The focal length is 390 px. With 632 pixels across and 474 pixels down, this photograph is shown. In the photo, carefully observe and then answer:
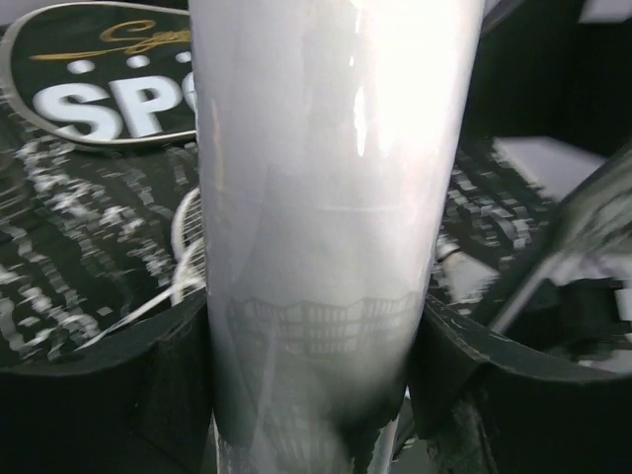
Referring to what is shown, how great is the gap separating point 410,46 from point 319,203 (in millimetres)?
35

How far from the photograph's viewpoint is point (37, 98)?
463mm

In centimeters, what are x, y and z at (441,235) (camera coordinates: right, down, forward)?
(18.7, -0.8, 57.7)

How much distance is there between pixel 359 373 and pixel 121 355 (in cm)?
5.7

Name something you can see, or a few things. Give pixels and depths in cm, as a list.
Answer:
- tube (325, 197): 8.0 cm

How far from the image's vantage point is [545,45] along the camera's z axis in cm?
15.3

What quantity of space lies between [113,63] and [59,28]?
81 mm

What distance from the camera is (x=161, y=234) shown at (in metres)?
0.461

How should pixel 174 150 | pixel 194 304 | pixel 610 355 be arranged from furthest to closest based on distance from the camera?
pixel 174 150 > pixel 610 355 > pixel 194 304

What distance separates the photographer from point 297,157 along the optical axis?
0.077 meters

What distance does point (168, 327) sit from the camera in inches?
3.90

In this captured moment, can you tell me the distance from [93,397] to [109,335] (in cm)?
2.1

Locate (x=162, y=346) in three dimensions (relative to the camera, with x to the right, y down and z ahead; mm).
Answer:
(-36, 24, 88)

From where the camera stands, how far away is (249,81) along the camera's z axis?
74mm

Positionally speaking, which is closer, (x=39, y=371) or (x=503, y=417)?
(x=39, y=371)

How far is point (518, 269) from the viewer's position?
0.594 meters

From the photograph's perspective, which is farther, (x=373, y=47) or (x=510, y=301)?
(x=510, y=301)

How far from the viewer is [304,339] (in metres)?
0.093
